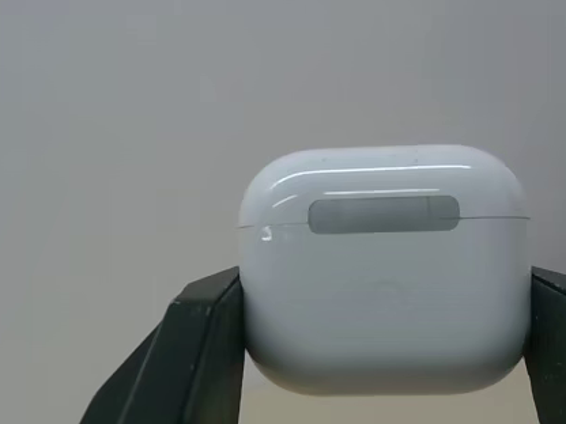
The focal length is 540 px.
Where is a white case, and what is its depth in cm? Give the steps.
Location: (387, 268)
Opposite edges: (241, 276), (527, 266)
Span in the image = sqrt((527 - 241)^2 + (276 - 266)^2) = 286 px
Physical span ≈ 4.7 cm
Depth = focal length * physical span / span in the image = 540 * 4.7 / 286 = 8.9 cm
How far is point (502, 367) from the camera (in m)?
0.088
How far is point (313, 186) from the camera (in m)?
0.086
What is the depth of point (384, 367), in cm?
8.8
